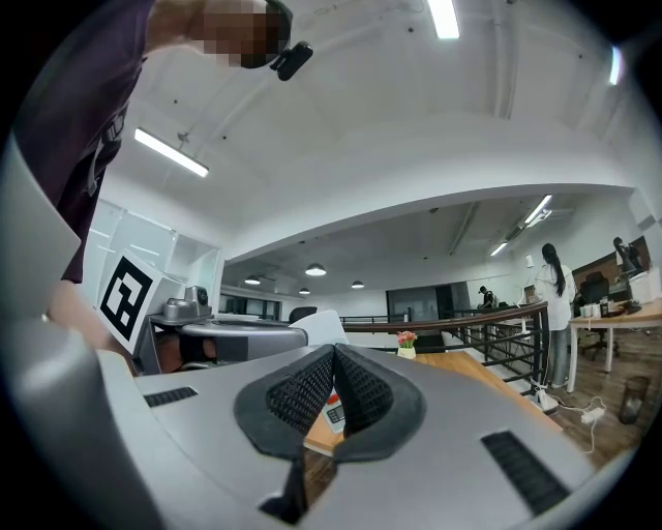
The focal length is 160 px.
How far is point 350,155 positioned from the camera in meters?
2.152

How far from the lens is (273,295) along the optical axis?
665.9cm

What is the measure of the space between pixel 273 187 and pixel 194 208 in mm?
1811

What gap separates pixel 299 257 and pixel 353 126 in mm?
5014

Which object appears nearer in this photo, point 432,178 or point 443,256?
point 432,178

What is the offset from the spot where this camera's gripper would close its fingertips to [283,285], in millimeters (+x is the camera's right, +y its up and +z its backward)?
(-2106, -816, -6485)

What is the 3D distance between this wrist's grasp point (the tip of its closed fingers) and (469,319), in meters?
1.525

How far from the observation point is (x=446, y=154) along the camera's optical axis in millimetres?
1424

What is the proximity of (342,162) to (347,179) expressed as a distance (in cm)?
44.2

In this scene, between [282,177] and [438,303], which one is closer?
[282,177]

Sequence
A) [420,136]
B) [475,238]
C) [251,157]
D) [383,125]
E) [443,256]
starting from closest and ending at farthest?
[420,136] → [383,125] → [251,157] → [475,238] → [443,256]

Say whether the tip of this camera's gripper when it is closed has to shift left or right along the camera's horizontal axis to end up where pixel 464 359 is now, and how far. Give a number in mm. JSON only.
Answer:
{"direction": "right", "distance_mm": 847}

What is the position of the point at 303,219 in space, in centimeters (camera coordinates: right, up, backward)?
(-42.0, 65.8, -219.6)

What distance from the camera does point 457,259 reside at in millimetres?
5578

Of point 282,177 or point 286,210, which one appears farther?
point 282,177

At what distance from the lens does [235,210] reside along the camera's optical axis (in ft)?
11.285

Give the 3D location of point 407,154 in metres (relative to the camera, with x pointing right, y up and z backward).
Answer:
(0.981, 1.456, -1.689)

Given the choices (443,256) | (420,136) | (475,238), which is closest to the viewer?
(420,136)

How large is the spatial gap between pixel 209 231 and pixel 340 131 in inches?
129.02

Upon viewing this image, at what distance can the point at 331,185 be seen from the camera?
2137 millimetres

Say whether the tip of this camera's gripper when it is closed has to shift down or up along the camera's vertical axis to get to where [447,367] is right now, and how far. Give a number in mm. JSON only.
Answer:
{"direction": "down", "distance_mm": 533}

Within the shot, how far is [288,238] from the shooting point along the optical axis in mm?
2299

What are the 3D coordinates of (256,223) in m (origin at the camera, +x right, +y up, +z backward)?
(-1.536, 0.848, -2.898)

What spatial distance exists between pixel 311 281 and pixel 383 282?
3657 mm

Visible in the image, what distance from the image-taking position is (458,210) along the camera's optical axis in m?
3.522

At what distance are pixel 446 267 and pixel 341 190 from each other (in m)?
6.089

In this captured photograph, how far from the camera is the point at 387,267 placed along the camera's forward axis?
22.417 feet
